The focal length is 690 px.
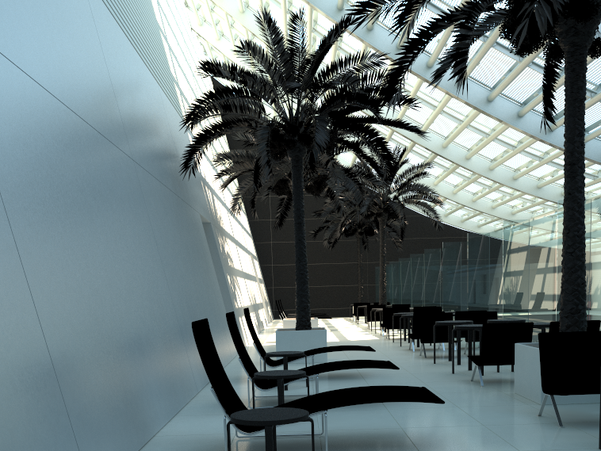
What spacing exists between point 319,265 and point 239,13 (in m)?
15.5

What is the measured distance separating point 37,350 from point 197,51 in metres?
30.3

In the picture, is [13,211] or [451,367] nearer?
[13,211]

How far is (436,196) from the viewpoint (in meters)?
27.4

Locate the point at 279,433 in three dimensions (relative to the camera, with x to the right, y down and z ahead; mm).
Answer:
(-211, 1996, 6514)

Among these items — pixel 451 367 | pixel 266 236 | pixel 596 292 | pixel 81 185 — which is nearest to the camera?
pixel 81 185

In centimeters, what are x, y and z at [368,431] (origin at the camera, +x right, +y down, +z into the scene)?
(66, 196, 645)

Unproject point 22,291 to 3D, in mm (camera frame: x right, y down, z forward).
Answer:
(-1798, 424, 4533)

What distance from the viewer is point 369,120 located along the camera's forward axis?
47.1 feet

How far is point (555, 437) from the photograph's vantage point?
5.94 m

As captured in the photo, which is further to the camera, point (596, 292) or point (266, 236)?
point (266, 236)

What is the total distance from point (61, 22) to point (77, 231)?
2.89 meters

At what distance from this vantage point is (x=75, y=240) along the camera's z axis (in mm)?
6040

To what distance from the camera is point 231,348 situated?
14.8m

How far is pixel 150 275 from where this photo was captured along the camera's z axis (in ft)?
28.4

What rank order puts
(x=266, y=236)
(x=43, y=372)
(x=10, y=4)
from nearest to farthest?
(x=43, y=372)
(x=10, y=4)
(x=266, y=236)

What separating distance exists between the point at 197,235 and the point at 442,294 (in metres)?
9.81

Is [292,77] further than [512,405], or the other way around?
[292,77]

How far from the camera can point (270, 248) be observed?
38.8 meters

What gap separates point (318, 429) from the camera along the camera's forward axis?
6687mm

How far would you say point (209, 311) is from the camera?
1309 cm

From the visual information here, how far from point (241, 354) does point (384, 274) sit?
63.7 feet

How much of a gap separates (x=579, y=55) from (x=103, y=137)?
18.2 feet
